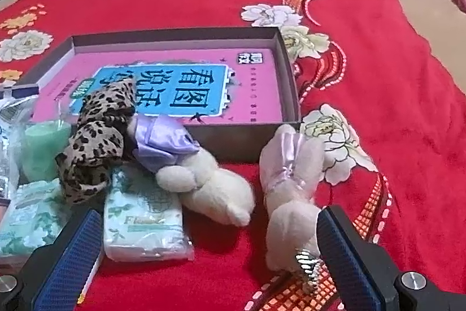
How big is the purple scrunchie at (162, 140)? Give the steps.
True span ≈ 3.9 cm
Edges: (136, 159), (180, 122)
Apparent span = √((180 − 136)² + (159 − 122)²) = 57 px
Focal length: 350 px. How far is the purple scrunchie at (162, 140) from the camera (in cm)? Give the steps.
Depth = focal length × true span / apparent span = 350 × 3.9 / 57 = 23.9 cm
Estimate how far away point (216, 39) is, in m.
0.462
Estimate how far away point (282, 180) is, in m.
0.216
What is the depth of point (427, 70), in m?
0.386
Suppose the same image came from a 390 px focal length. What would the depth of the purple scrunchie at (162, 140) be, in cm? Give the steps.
Depth = focal length × true span / apparent span = 390 × 3.9 / 57 = 26.7 cm
